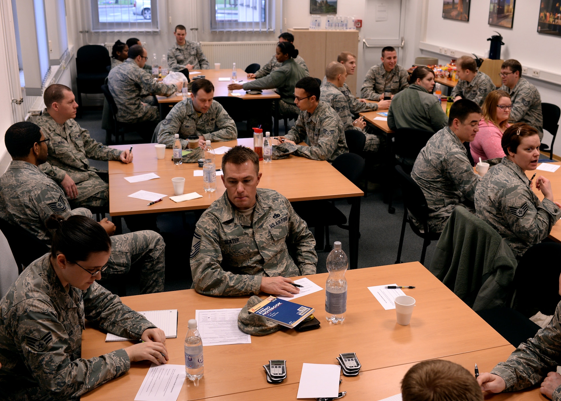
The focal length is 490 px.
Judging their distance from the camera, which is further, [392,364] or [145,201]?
[145,201]

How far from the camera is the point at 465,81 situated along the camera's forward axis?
6.76 m

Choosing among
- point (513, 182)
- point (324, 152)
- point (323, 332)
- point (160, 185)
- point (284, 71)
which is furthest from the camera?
point (284, 71)

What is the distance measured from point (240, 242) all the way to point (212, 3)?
8276 millimetres

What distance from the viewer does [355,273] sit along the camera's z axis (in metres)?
2.57

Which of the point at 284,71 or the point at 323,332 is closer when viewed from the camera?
the point at 323,332

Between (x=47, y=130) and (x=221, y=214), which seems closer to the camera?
(x=221, y=214)

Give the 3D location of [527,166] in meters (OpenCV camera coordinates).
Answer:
(1.58, -0.22, 3.17)

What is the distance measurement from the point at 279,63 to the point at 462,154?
4345 mm

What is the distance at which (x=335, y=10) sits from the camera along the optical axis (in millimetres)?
10407

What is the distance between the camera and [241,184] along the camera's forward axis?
8.55 ft

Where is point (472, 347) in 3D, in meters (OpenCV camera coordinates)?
(0.77, 0.59, 1.99)

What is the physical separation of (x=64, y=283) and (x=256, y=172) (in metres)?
1.15

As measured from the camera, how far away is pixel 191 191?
12.0ft

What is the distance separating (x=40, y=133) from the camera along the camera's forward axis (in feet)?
11.1

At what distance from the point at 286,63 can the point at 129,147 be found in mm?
3135

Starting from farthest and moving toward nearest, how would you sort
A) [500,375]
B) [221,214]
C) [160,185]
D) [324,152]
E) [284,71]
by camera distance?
[284,71] > [324,152] > [160,185] > [221,214] > [500,375]

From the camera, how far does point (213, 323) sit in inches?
84.7

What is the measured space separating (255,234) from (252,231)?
0.02 m

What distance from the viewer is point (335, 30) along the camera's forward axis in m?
10.1

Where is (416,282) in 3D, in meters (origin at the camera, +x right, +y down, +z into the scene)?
(0.68, 0.41, 2.48)

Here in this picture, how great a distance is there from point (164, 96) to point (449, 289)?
5.21 meters

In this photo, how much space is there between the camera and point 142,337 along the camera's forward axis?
201 cm
